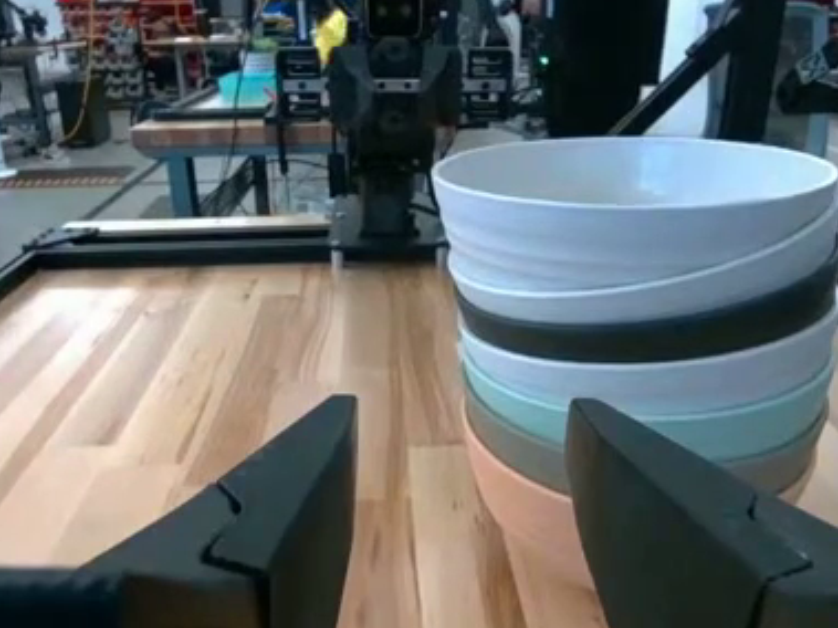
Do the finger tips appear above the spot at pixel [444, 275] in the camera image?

No

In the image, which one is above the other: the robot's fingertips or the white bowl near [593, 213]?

The white bowl near [593, 213]

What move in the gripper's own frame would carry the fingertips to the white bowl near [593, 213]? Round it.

Right by 5 cm, up by 1 cm, forward by 12 cm

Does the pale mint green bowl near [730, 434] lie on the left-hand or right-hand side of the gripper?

Right

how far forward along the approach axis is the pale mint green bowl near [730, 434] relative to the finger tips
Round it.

12 cm

